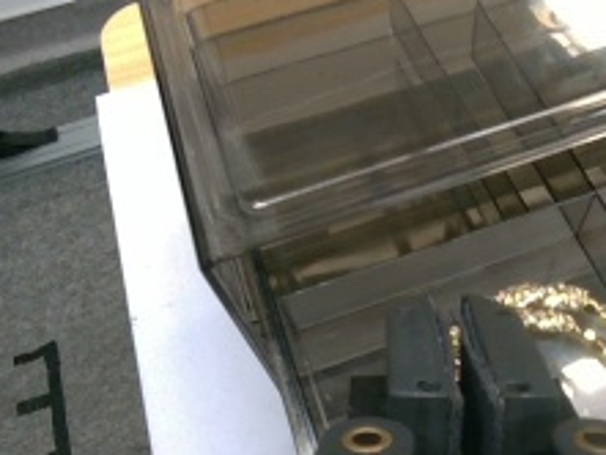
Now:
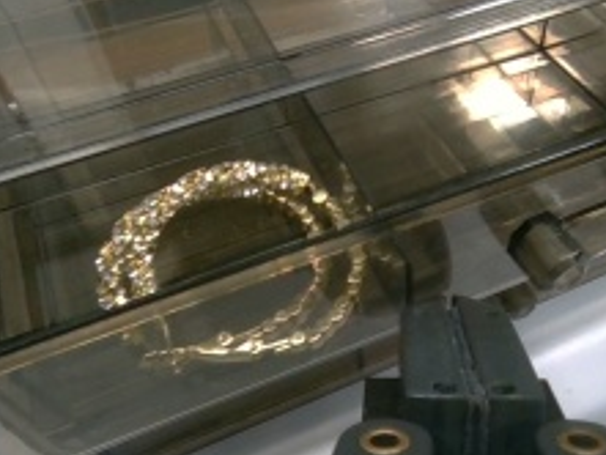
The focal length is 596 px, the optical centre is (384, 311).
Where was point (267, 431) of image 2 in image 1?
hidden
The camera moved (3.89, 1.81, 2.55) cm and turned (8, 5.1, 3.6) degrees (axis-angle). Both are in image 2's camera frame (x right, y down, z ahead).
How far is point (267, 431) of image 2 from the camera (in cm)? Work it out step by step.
In image 1: hidden, so can't triangulate
Depth by eye ~ 17.4 cm
